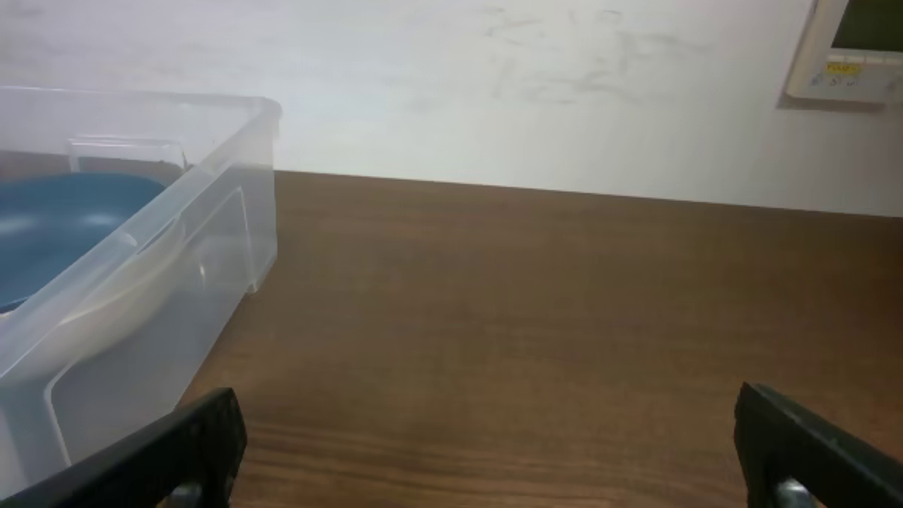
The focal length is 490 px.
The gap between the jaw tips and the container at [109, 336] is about 20.9 cm.
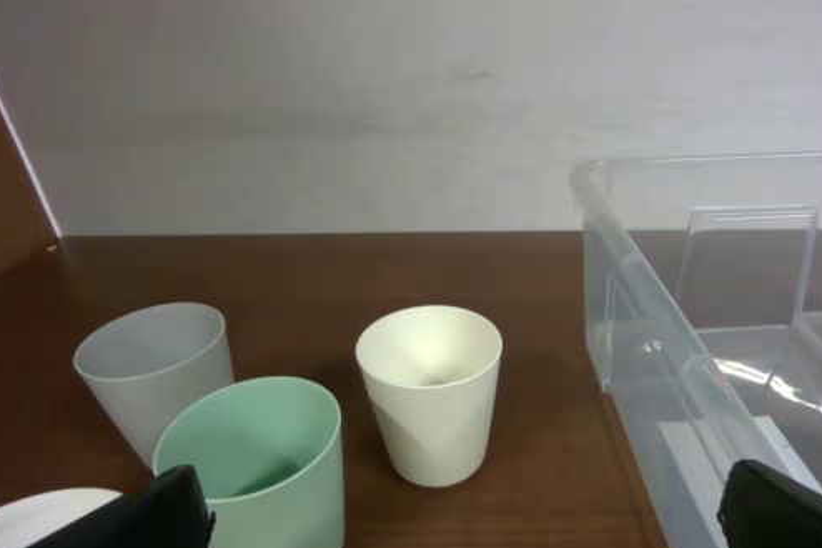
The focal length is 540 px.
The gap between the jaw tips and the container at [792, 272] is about 41.0 cm.
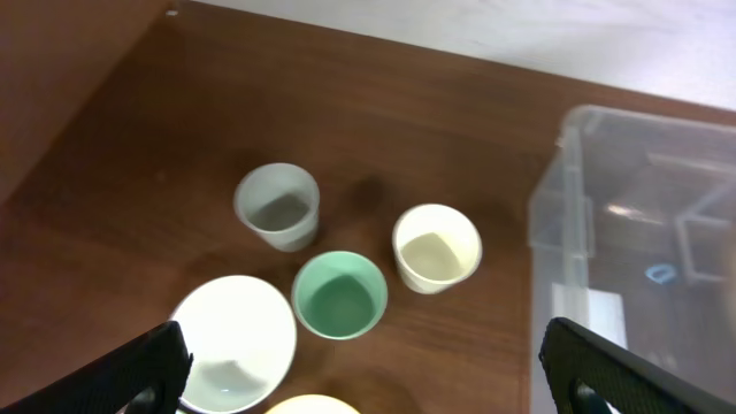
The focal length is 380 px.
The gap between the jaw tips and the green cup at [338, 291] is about 30.6 cm.
